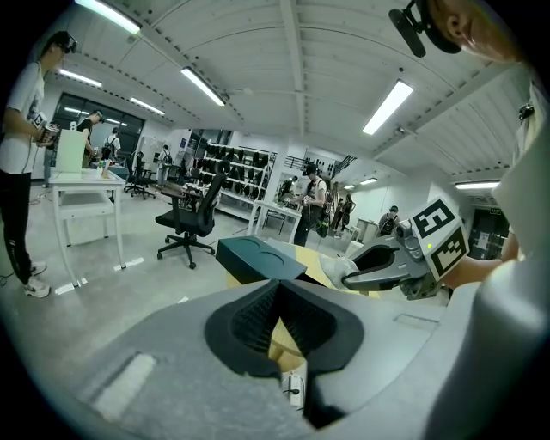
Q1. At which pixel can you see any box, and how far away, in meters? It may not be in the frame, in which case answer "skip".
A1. (259, 259), 0.34 meters

